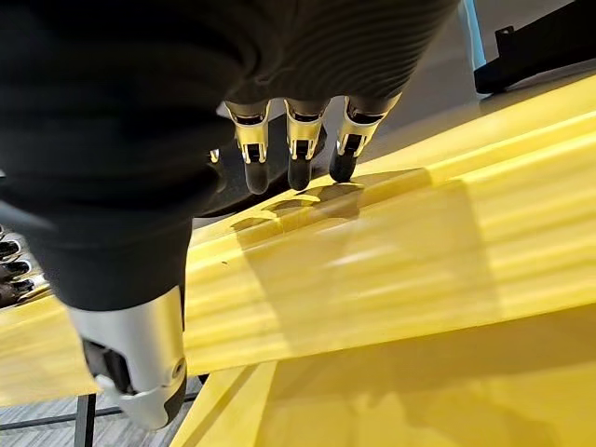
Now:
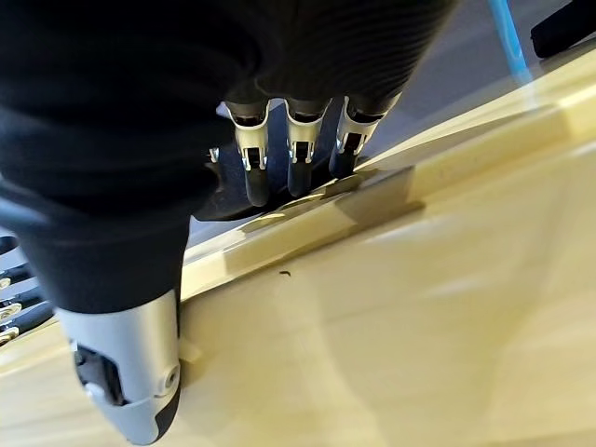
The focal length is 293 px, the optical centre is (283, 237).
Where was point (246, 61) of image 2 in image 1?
on the gripper
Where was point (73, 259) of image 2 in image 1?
on the gripper
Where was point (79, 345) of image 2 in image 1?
on the gripper
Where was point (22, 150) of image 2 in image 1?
on the gripper
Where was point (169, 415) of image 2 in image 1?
on the gripper
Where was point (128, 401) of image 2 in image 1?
on the gripper
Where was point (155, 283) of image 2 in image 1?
on the gripper
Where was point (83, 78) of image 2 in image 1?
on the gripper
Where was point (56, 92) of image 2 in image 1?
on the gripper
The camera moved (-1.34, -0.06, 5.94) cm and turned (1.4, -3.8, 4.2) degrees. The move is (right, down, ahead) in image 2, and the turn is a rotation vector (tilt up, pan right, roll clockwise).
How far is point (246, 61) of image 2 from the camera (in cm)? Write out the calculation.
Match in image 1: it moves with the camera, so can't triangulate
Depth by eye ≈ 5.4 cm
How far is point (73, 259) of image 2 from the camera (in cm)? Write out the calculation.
Match in image 1: it moves with the camera, so can't triangulate
Depth by eye ≈ 6.2 cm
